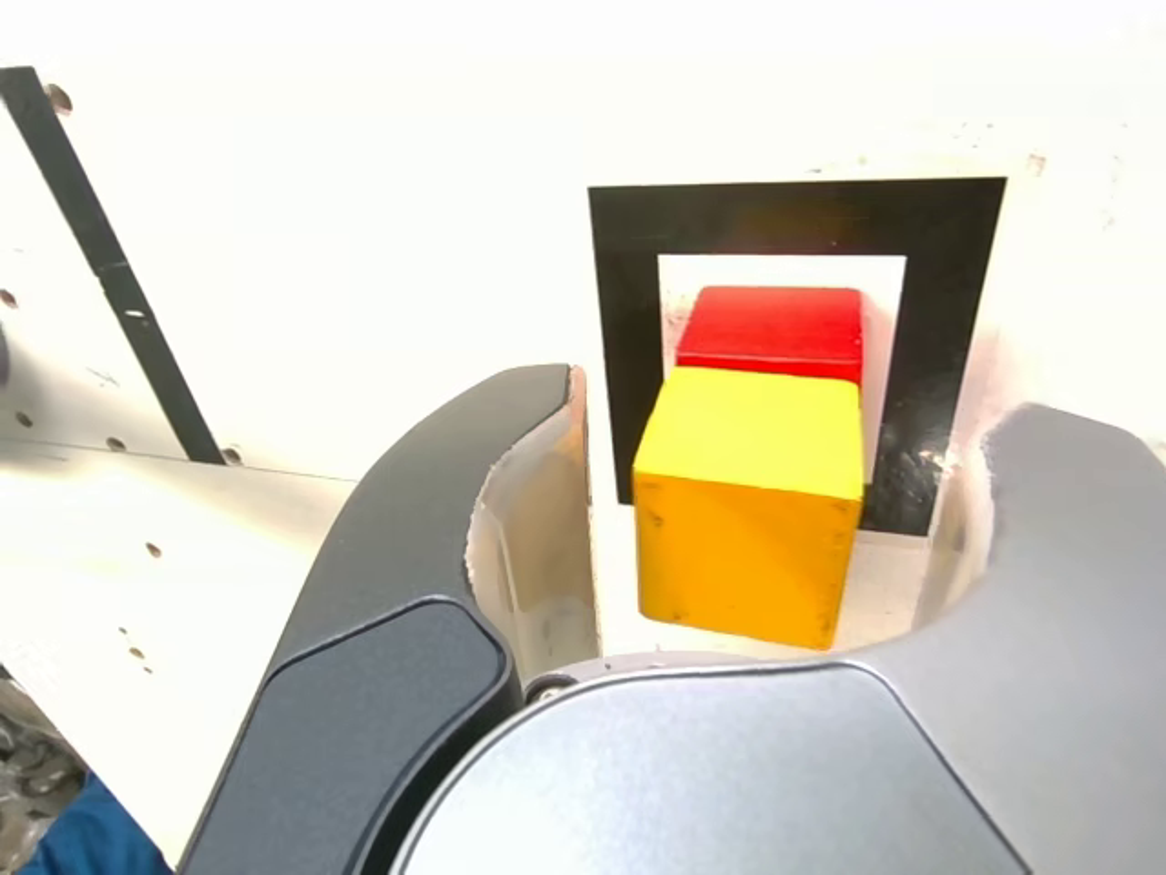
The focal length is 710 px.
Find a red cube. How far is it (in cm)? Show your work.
Location: (775, 332)
Edge pixels: (689, 319), (863, 336)
Apparent size = sqrt((863 - 689)**2 + (336 - 319)**2) = 175 px
Actual size ~ 4.0 cm
Distance from the camera = focal length * actual size / apparent size = 710 * 4.0 / 175 = 16.2 cm
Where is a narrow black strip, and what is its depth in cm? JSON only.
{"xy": [92, 239], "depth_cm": 24.7}
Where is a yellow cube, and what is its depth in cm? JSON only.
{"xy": [751, 482], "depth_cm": 12.5}
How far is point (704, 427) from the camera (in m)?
0.140
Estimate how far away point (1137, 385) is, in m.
0.173
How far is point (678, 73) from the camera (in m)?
0.164
